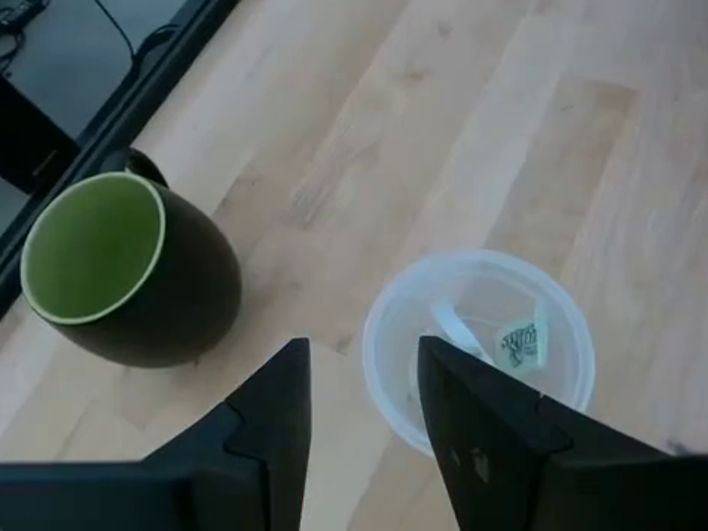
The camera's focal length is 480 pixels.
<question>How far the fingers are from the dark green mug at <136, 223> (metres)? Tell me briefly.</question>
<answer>About 0.206 m.</answer>
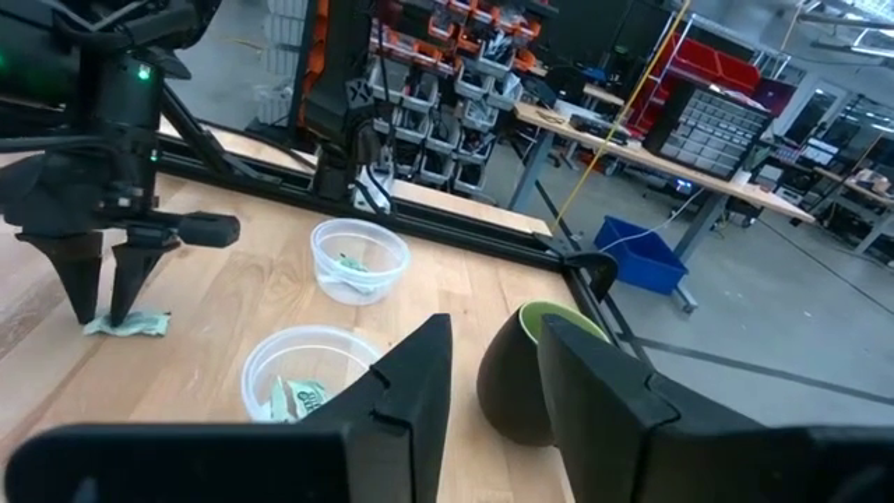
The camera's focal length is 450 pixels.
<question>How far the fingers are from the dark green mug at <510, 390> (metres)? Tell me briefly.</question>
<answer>About 0.269 m.</answer>
